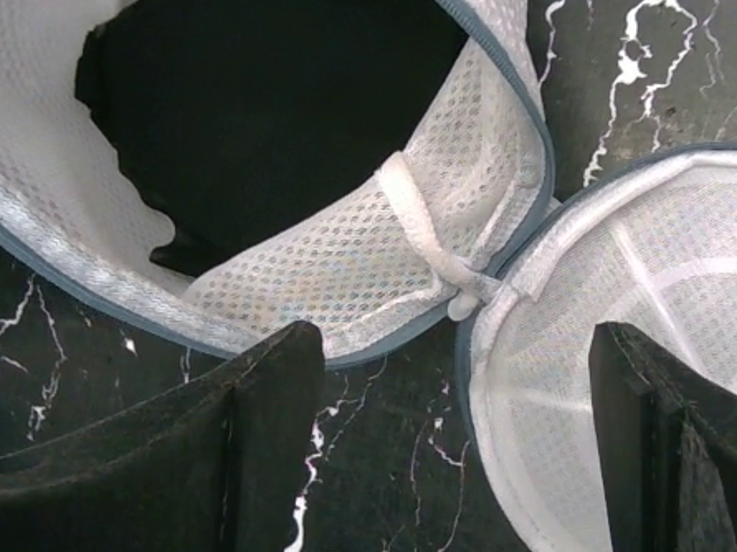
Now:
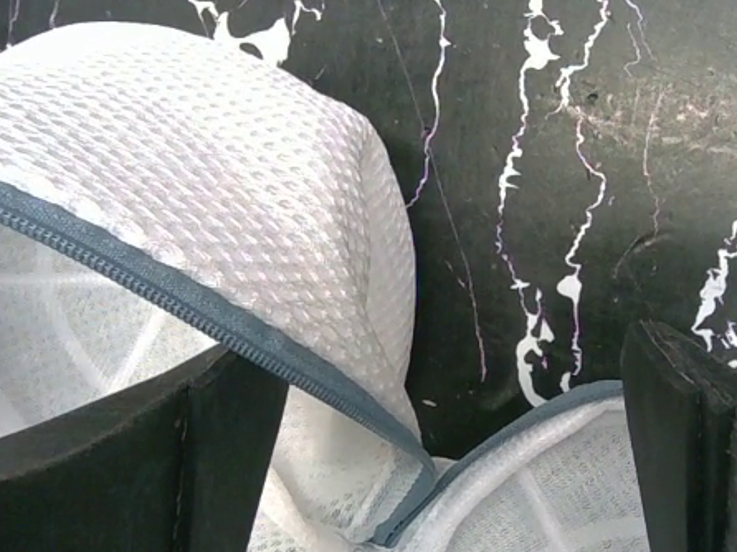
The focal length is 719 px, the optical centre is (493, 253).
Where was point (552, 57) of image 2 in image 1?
[640, 75]
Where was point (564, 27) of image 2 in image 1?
[653, 51]
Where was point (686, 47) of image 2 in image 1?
out of view
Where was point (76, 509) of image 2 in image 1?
on the gripper
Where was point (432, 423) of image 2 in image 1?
hidden
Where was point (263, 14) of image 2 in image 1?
hidden
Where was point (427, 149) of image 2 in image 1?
hidden
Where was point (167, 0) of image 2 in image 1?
hidden
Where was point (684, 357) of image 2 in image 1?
on the gripper
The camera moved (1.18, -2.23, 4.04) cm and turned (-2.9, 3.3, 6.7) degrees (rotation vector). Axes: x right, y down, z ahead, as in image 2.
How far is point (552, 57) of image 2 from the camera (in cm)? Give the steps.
Same point in image 1: (640, 75)
Lens distortion: small
Without the rotation = (640, 75) rotated by (2.9, -3.3, -6.7) degrees = (575, 24)
Disparity in y = 24 - 57 = -33 px
Pixels from centre = 24 - 253 = -229 px
Depth = (focal length * move down - pixels from centre * move ahead) / disparity = (719 * (-2.23) - (-229) * 4.04) / (-33) = (-1603.37 - (-925.16)) / (-33) = -678.21 / (-33) = 20.6 cm
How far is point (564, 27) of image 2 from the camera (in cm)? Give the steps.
Same point in image 1: (653, 51)
Lens distortion: small
Without the rotation = (653, 51) rotated by (2.9, -3.3, -6.7) degrees = (586, -2)
Disparity in y = -2 - 27 = -29 px
Pixels from centre = -2 - 253 = -255 px
Depth = (focal length * move down - pixels from centre * move ahead) / disparity = (719 * (-2.23) - (-255) * 4.04) / (-29) = (-1603.37 - (-1030.2)) / (-29) = -573.17 / (-29) = 19.8 cm
